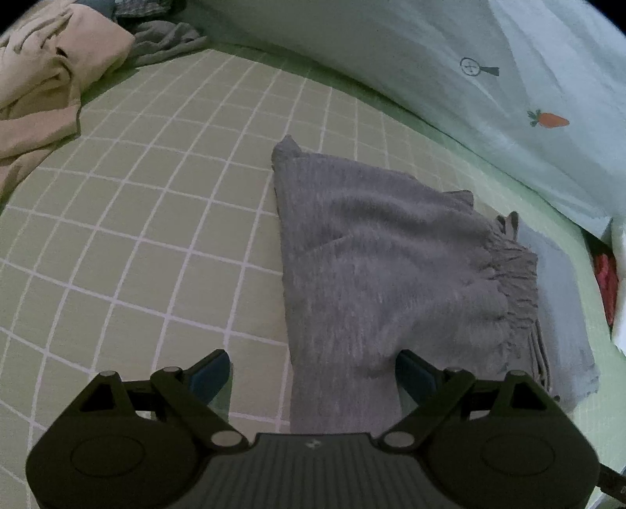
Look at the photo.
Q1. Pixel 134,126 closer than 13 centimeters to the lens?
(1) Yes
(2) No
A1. (2) No

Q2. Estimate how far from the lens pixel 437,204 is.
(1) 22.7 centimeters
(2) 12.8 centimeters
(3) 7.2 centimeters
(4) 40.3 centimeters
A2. (1) 22.7 centimeters

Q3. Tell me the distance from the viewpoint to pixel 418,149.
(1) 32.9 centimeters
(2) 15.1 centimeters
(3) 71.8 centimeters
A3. (1) 32.9 centimeters

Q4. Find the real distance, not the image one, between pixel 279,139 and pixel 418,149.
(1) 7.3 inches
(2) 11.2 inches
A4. (1) 7.3 inches

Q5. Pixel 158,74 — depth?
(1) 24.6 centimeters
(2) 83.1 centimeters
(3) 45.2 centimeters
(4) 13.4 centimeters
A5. (1) 24.6 centimeters

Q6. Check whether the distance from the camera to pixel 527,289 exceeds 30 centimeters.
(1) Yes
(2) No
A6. (2) No

